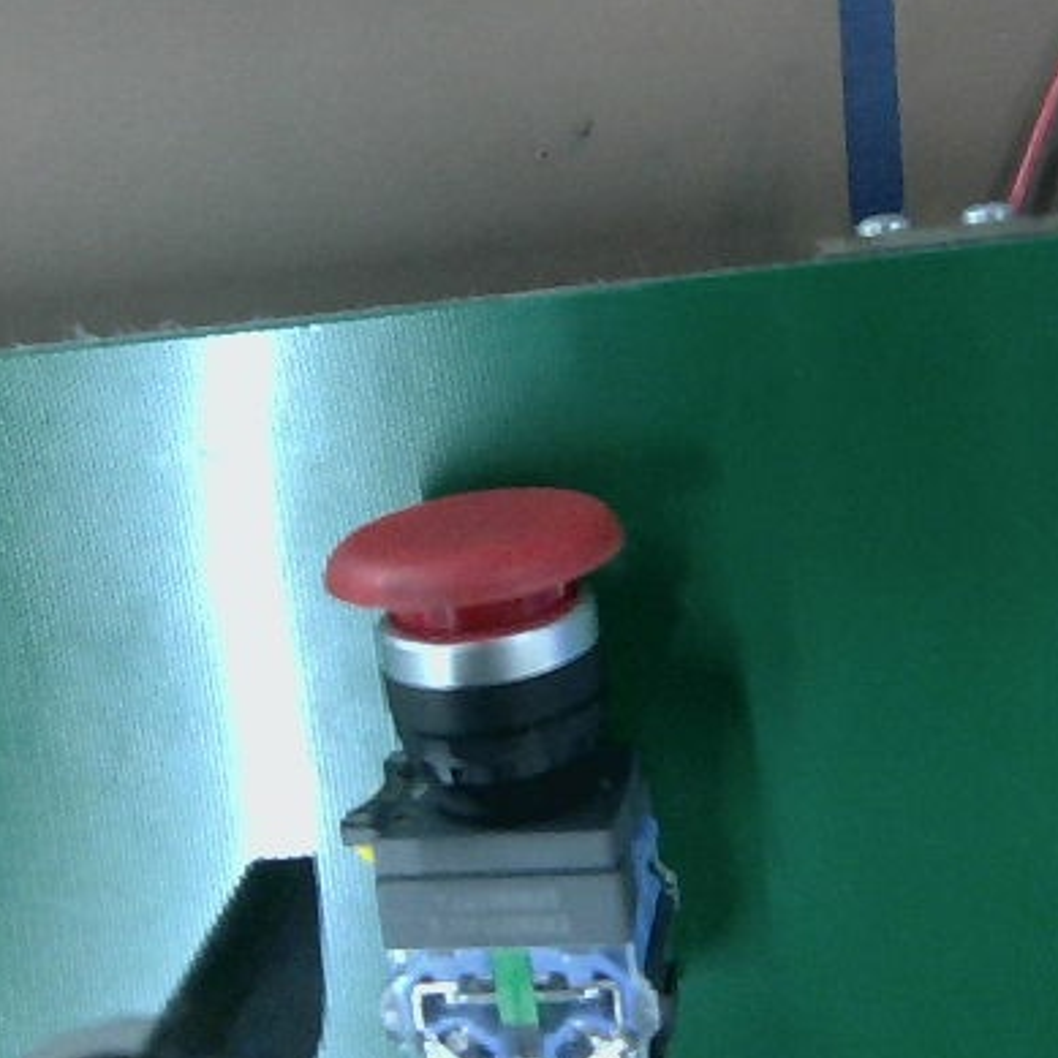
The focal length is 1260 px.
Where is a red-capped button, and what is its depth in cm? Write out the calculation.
Position in the image: (463, 567)
Edges: (331, 589), (620, 540)
Size in the image = sqrt((620 - 331)^2 + (589 - 540)^2) = 293 px
Actual size: about 3.8 cm
Depth = focal length * actual size / size in the image = 1260 * 3.8 / 293 = 16.3 cm
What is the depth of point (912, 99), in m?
0.24
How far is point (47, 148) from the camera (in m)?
0.26
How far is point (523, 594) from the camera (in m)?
0.16
